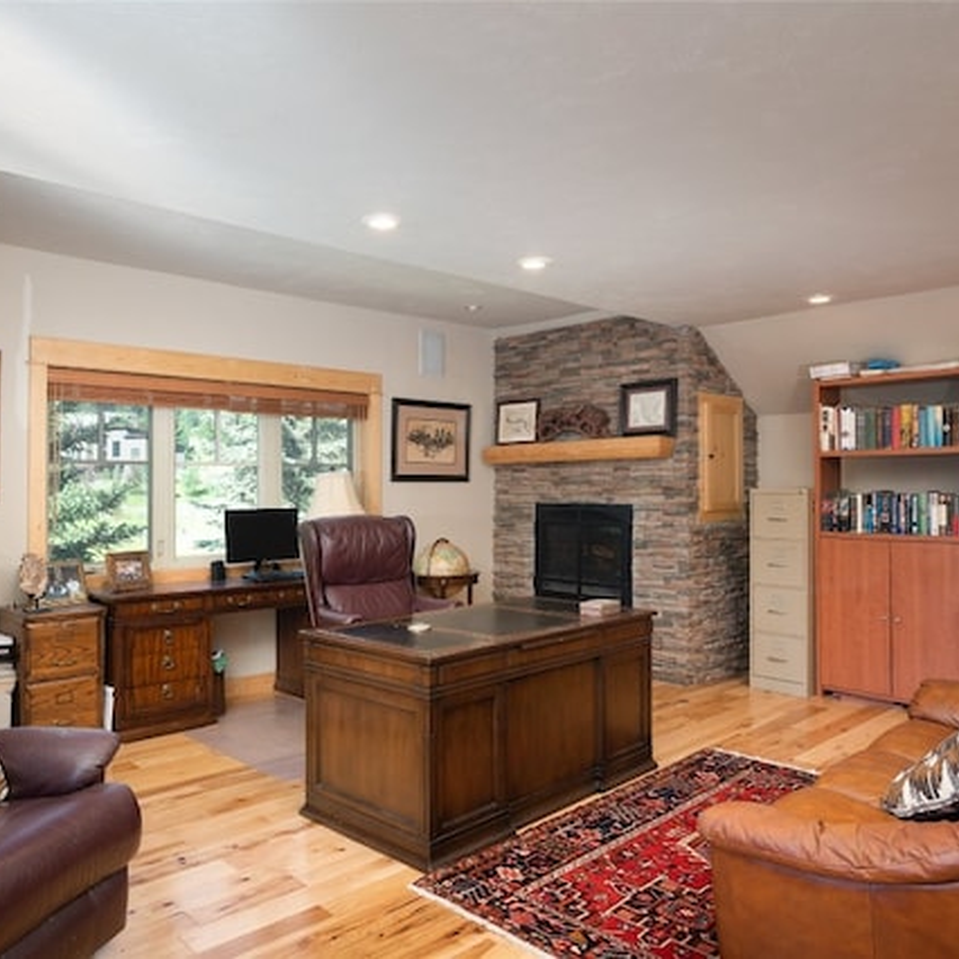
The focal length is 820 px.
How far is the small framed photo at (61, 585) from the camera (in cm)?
439.1
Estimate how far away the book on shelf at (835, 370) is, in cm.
519.1
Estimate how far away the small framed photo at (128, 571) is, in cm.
465.2
